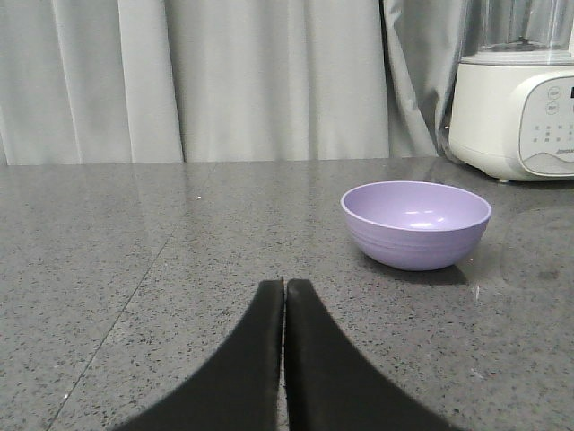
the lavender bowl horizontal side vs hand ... right
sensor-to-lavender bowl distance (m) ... 0.365
